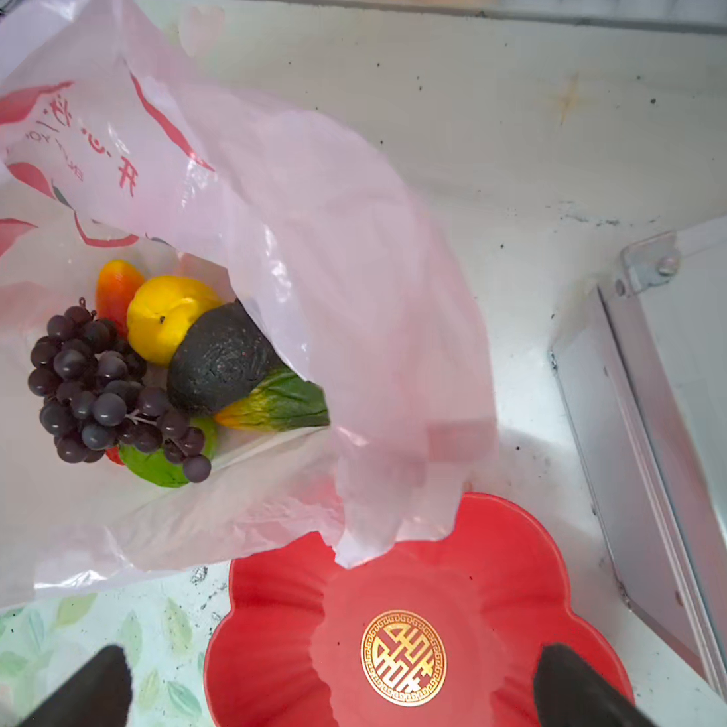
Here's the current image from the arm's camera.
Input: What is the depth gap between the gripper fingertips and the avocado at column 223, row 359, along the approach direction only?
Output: About 206mm, forward only.
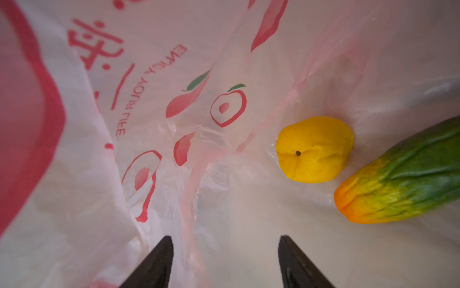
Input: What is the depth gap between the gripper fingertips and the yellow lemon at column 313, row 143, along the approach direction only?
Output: About 89mm, forward only.
